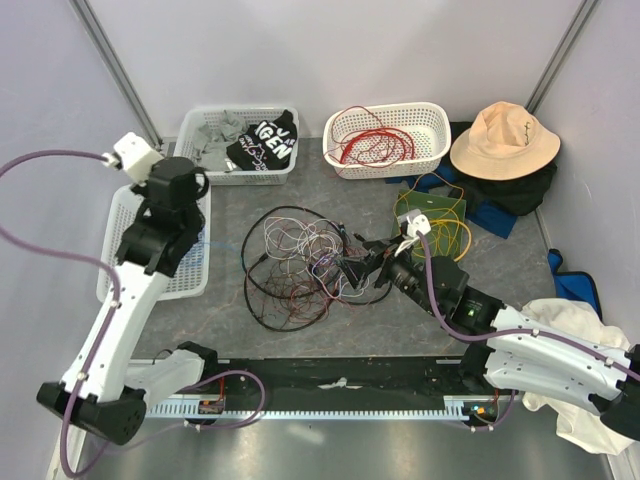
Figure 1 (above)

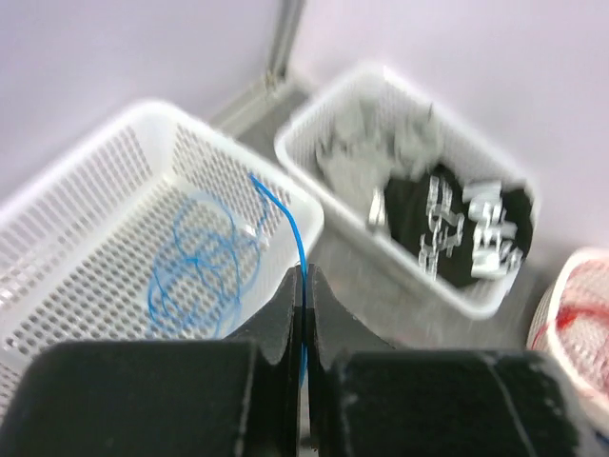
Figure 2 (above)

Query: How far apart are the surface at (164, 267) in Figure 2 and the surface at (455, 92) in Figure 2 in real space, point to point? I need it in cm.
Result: About 47.5 centimeters
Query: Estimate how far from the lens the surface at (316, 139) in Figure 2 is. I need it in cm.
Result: About 54.9 centimeters
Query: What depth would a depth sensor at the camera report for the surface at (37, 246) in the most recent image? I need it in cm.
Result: About 38.8 centimeters
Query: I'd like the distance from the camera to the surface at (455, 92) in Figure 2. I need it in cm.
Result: About 54.7 centimeters
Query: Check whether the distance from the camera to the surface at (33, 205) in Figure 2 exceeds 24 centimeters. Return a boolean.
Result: True
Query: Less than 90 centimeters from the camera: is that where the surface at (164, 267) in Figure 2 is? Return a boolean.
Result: True
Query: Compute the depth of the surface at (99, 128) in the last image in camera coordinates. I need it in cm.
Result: About 43.3 centimeters
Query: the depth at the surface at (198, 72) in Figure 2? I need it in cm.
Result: About 52.1 centimeters
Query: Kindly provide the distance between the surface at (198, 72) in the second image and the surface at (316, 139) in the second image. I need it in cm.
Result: About 19.0 centimeters
